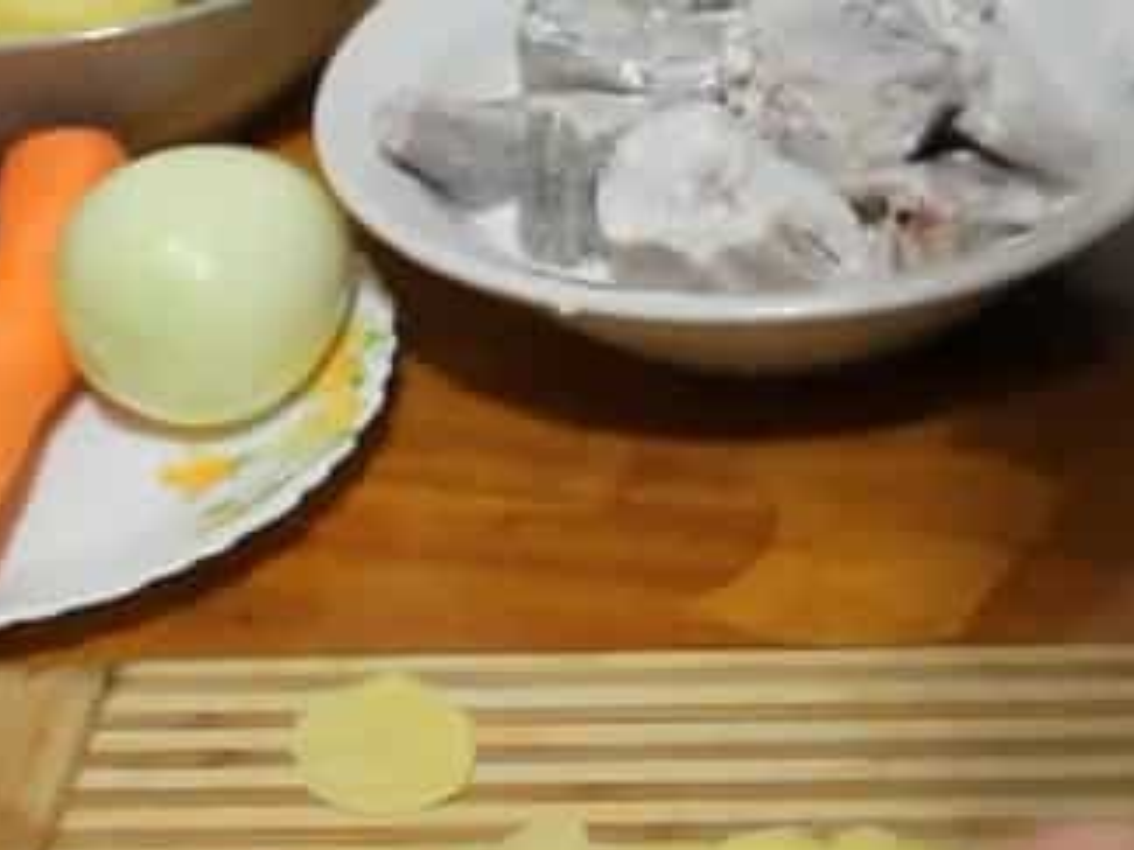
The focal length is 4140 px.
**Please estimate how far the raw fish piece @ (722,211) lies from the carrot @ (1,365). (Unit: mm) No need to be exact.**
200 millimetres.

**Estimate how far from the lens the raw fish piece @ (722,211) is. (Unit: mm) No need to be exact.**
1117 millimetres.

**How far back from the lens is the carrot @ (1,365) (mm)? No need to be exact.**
1123 millimetres.

